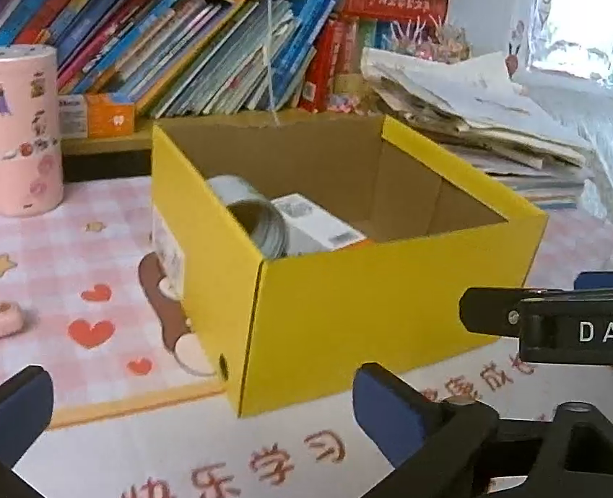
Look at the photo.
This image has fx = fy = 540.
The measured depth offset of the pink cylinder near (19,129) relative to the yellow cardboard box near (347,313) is 0.123 metres.
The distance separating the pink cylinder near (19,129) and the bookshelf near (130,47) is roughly 0.223 metres.
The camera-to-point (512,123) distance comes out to 0.653 metres.
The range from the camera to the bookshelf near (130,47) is 0.608 metres.
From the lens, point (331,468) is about 0.305 metres away.
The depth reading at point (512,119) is 0.665 metres.
